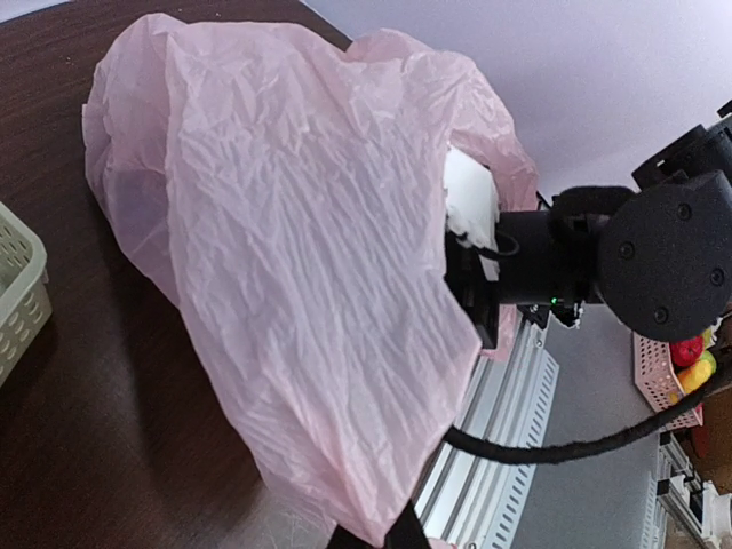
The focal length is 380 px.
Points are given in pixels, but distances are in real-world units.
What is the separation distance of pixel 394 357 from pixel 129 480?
21.4cm

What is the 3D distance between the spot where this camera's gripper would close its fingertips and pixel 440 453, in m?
0.251

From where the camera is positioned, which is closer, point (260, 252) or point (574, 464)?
point (260, 252)

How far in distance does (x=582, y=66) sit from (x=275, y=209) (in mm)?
637

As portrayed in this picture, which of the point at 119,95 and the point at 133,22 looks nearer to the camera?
the point at 119,95

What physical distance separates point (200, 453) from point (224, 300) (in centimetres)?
19.1

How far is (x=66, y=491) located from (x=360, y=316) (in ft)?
0.757

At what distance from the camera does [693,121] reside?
443mm

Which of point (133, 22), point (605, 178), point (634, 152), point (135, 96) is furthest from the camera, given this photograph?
point (605, 178)

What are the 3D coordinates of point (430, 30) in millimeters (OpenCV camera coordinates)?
(97, -453, 575)

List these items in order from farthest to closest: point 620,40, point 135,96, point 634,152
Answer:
point 634,152, point 620,40, point 135,96

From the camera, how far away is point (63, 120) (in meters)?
0.253

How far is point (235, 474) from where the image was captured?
0.739 feet

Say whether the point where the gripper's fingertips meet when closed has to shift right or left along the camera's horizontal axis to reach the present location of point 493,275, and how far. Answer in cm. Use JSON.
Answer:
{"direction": "right", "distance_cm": 6.2}

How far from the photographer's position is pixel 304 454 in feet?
0.257

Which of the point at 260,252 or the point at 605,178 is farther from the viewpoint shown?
the point at 605,178

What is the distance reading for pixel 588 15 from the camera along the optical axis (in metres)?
0.440

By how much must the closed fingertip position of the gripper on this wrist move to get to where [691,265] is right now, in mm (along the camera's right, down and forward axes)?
(111, -60, 12)

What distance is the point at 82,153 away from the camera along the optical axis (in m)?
0.254

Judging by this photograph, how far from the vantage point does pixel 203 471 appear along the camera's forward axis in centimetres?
21.5

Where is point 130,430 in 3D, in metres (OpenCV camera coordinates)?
(-0.157, 0.093, 0.201)

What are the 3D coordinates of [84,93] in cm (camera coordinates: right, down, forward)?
(-29.1, -19.3, 27.5)

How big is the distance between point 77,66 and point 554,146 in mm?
714

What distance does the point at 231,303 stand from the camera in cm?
8.4

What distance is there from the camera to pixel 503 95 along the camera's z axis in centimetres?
59.2

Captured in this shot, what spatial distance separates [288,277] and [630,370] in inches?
29.30

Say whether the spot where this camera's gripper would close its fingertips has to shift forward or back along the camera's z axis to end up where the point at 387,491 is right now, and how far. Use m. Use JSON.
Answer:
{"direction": "back", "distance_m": 0.017}
